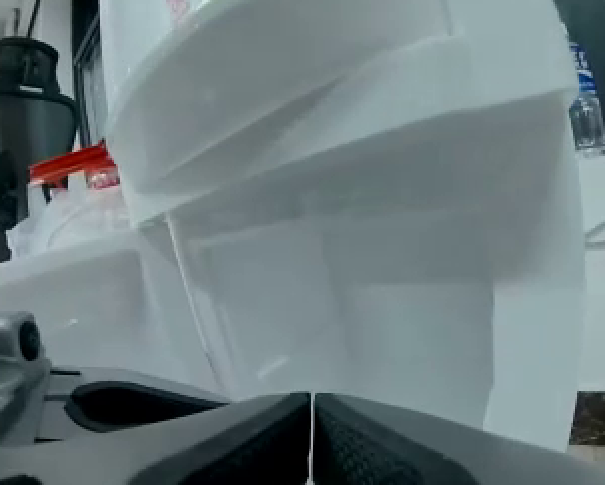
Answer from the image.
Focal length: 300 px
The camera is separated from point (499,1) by 6.0cm.
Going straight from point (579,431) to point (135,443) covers 49.0cm.
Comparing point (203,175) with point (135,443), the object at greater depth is point (203,175).
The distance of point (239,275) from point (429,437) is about 24.1cm.
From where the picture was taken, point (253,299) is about 30.1cm away.
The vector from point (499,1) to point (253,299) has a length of 28.9cm.
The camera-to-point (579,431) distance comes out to 26.3cm.
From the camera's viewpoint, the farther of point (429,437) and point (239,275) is point (239,275).
